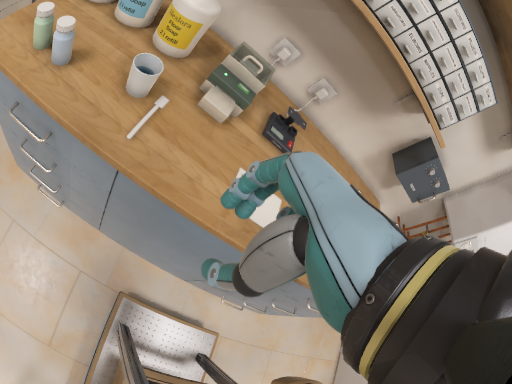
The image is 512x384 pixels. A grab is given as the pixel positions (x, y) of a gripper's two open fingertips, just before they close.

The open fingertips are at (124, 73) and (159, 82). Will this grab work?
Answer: Yes

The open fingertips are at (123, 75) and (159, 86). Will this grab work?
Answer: Yes

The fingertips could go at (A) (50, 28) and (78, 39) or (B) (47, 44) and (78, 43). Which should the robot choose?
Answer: A

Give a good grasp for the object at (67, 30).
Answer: [[49, 34], [79, 33]]

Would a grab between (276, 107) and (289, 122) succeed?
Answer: No

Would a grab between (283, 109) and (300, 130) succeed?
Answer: Yes

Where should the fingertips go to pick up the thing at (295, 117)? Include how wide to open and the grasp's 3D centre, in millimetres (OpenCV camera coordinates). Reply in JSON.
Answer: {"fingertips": [[280, 116], [300, 127]], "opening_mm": 90, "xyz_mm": [108, -215, 706]}

